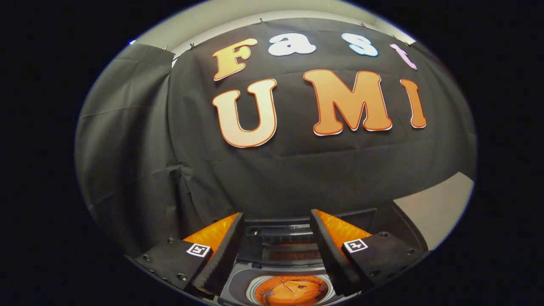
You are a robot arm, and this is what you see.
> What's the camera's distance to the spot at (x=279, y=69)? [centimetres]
50.8cm
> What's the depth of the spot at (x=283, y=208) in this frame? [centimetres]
63.4cm
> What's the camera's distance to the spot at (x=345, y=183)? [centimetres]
54.0cm
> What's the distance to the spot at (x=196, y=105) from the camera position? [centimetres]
62.0cm
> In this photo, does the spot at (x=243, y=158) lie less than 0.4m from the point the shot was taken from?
no
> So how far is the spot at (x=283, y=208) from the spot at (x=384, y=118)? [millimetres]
671mm
